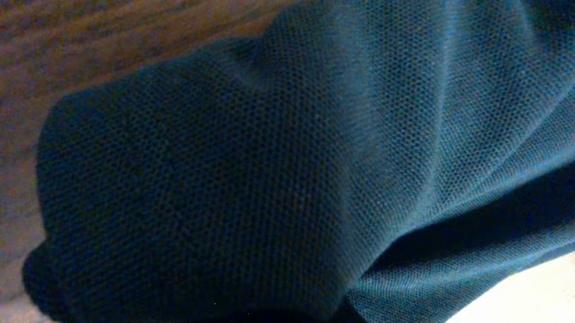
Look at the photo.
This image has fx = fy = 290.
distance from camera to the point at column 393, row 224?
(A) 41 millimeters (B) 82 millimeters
B
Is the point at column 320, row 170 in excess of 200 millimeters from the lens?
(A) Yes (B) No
B
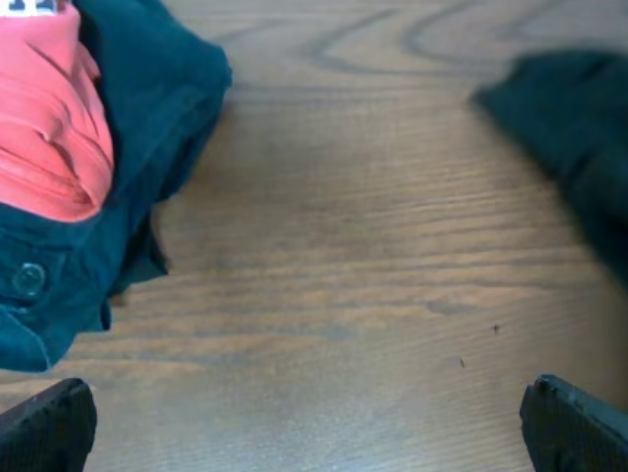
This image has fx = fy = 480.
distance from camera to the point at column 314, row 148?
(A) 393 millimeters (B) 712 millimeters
A
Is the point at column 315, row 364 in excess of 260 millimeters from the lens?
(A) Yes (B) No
A
